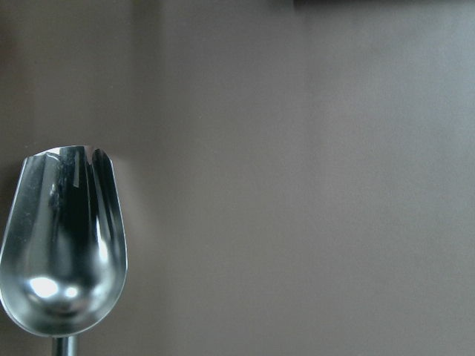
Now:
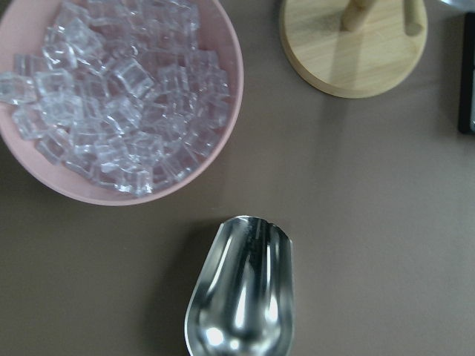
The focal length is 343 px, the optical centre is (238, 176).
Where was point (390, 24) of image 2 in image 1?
out of view
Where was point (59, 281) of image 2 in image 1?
out of view
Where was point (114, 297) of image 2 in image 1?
out of view
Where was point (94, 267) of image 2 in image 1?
out of view
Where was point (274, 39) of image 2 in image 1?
out of view
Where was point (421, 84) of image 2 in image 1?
out of view
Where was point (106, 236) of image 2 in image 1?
out of view
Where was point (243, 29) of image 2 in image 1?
out of view
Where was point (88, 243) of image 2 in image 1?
out of view
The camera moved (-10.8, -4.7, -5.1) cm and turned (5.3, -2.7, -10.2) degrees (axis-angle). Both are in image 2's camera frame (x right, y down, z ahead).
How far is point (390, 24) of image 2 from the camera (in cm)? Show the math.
In image 1: out of view, so can't triangulate
Depth: about 35.4 cm
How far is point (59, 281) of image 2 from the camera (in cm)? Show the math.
In image 1: out of view, so can't triangulate
Depth: about 35.2 cm
